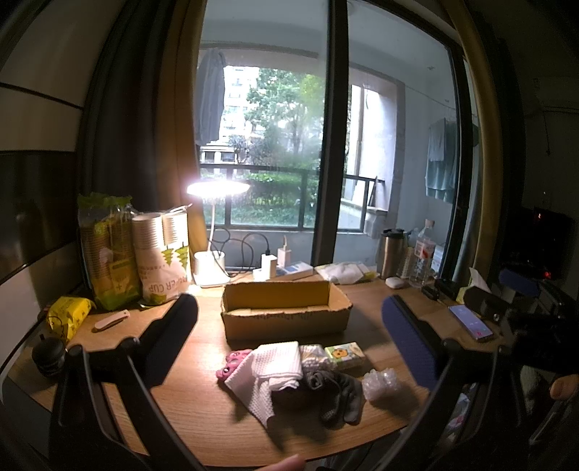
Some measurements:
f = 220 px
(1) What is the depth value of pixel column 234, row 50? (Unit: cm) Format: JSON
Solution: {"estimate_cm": 61.0}
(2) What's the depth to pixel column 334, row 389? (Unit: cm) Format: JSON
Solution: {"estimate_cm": 26.4}
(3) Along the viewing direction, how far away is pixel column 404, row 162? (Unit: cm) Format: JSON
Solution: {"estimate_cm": 201.1}
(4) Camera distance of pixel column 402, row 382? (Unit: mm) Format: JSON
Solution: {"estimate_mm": 285}
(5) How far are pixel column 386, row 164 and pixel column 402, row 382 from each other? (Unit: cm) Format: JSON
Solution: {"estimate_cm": 228.7}
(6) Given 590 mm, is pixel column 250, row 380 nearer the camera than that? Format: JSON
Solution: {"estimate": true}
